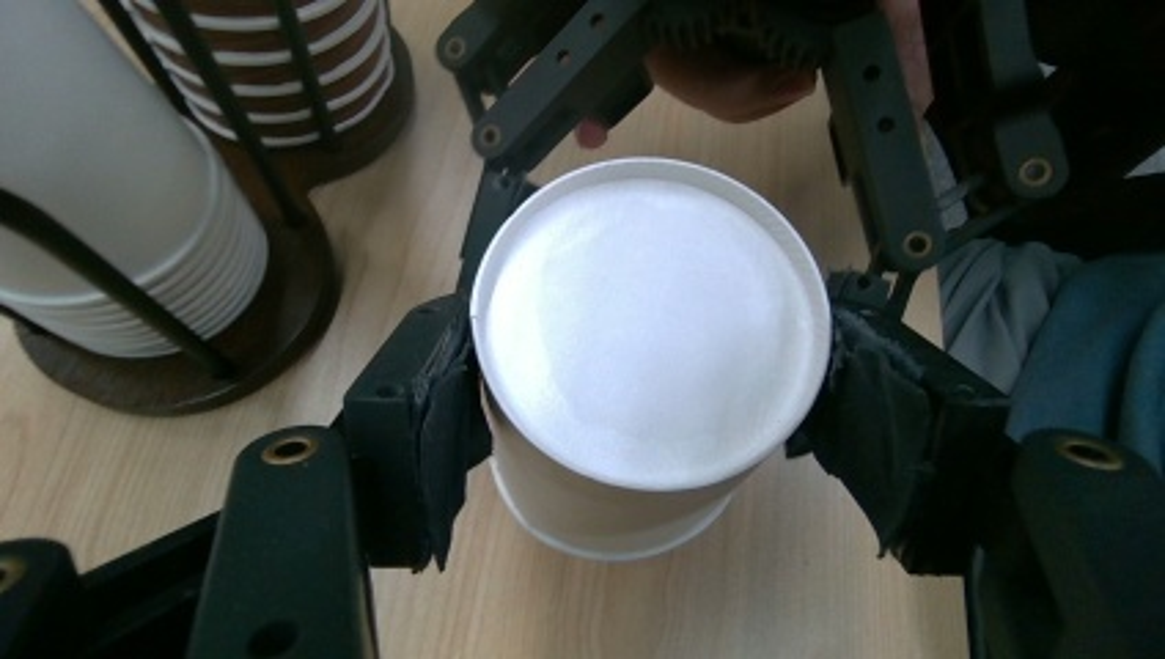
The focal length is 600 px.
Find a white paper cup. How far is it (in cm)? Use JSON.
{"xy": [649, 308], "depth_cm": 8.7}
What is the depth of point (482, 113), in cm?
14.8
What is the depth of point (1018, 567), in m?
0.062
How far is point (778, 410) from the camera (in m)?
0.082
